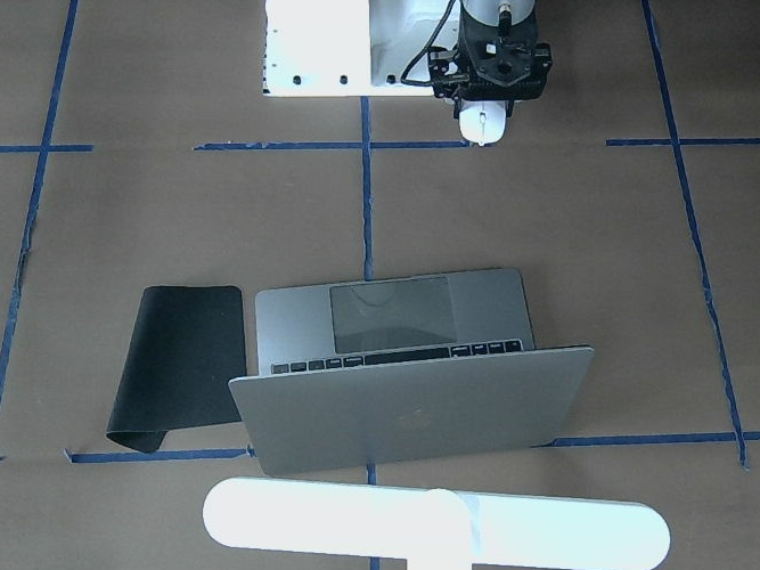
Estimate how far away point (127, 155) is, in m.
0.970
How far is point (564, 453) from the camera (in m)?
0.844
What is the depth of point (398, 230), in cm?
94.9
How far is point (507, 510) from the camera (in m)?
0.468
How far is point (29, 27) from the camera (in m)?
1.057
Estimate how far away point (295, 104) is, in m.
1.017
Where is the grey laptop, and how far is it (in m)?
(399, 373), 0.652 m
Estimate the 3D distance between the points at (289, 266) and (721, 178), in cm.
56.0
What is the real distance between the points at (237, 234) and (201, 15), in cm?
35.7
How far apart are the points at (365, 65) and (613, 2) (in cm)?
39.0
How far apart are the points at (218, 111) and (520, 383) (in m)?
0.583
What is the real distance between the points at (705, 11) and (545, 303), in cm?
54.3
